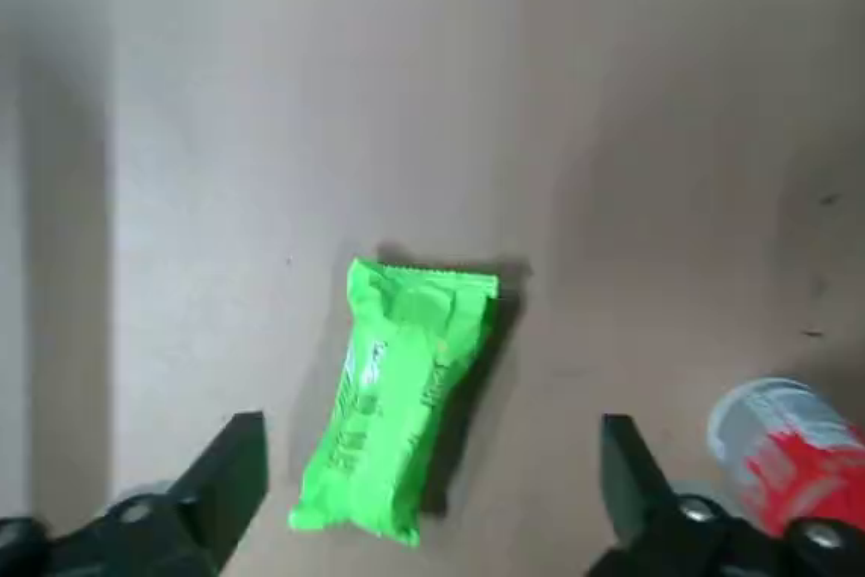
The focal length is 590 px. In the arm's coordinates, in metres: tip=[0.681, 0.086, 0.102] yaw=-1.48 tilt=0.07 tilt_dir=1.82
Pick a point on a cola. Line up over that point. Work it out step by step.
Cola: at (824, 465)
Where the gripper would land: (460, 337)
Gap right in the image ≈ 0.121 m
Gap up in the image ≈ -0.033 m
Image right, in the arm's axes = (cos(yaw), sin(yaw)) = (cos(-1.48), sin(-1.48)) = (0.091, -0.996)
Image up, in the arm's axes = (-sin(yaw), cos(yaw)) = (0.996, 0.091)
Move = gap right * image right + gap up * image up = 0.121 * (0.091, -0.996) + (-0.033) * (0.996, 0.091) = (-0.022, -0.124) m
Goal = tip + move = (0.681, 0.086) + (-0.022, -0.124) = (0.659, -0.038) m
Length of the move = sqrt((-0.022)^2 + (-0.124)^2) = 0.126 m
Lined up to begin with (within 0.02 m)? 0.126 >= 0.02, so no
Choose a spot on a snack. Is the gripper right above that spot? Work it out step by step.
Snack: at (394, 394)
Where the gripper would land: (460, 337)
Gap right in the image ≈ -0.025 m
Gap up in the image ≈ -0.020 m
Image right, in the arm's axes = (cos(yaw), sin(yaw)) = (cos(-1.48), sin(-1.48)) = (0.091, -0.996)
Image up, in the arm's axes = (-sin(yaw), cos(yaw)) = (0.996, 0.091)
Move = gap right * image right + gap up * image up = -0.025 * (0.091, -0.996) + (-0.020) * (0.996, 0.091) = (-0.022, 0.023) m
Goal = tip + move = (0.681, 0.086) + (-0.022, 0.023) = (0.659, 0.109) m
Length of the move = sqrt((-0.022)^2 + 0.023^2) = 0.032 m
Lined up (within 0.02 m)? 0.032 >= 0.02, so no
